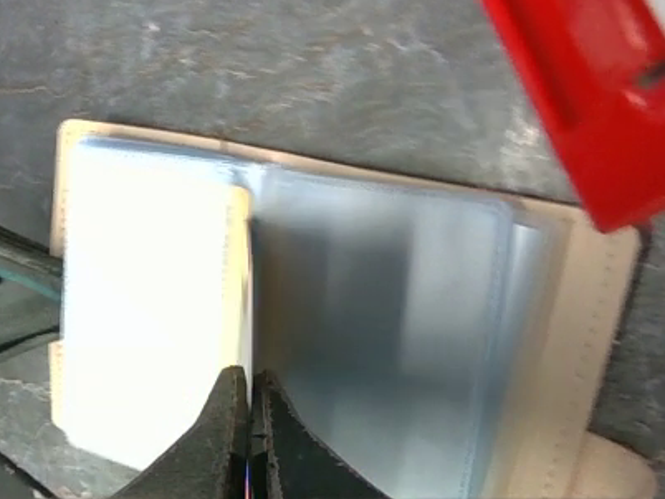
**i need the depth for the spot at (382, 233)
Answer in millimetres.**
It's roughly 147 mm from the lens.

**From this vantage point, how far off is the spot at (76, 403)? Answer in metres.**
Roughly 0.19 m from the viewpoint.

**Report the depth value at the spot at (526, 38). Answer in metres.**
I'd say 0.09 m.

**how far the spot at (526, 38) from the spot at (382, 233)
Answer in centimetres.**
Best guess: 6 cm.

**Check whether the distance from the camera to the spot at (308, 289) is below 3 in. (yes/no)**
No

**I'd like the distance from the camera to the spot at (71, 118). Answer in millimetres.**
The depth is 211 mm.

